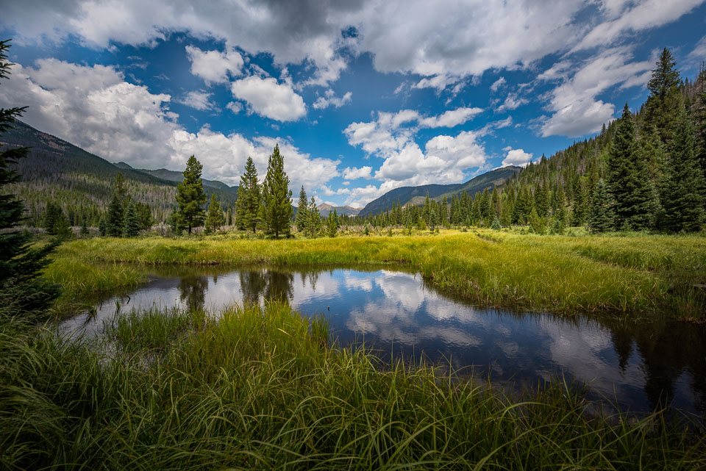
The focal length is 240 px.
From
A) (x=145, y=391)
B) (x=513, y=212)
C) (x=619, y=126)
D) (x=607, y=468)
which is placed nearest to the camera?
(x=607, y=468)

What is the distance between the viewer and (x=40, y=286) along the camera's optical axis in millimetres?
4949

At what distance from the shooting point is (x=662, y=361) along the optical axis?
4590mm

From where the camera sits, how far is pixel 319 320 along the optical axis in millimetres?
6535

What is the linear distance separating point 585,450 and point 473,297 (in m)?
7.04

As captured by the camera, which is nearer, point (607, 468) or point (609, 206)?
point (607, 468)

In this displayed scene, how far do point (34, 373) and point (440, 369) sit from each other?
17.1ft

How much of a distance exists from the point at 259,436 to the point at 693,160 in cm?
3551

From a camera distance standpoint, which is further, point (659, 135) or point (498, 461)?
point (659, 135)

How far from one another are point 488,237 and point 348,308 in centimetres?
3341

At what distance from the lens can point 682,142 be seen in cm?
2133

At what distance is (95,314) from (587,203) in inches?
2921

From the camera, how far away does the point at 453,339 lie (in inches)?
228

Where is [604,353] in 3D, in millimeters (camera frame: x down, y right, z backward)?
(2411, 5162, -4906)

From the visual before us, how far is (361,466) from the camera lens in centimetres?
180

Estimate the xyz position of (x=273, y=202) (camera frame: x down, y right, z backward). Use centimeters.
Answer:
(-400, -965, -2895)

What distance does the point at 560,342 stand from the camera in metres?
5.41

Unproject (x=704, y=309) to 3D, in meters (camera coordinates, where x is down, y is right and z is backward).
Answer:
(1.88, 8.89, -6.05)

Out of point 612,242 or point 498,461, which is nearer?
point 498,461

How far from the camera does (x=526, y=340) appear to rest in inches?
219

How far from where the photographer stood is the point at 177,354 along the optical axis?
4160 mm

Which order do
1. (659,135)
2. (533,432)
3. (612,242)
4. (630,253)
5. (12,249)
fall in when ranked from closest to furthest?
(533,432) < (12,249) < (630,253) < (612,242) < (659,135)

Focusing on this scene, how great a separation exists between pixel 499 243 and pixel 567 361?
1687 centimetres
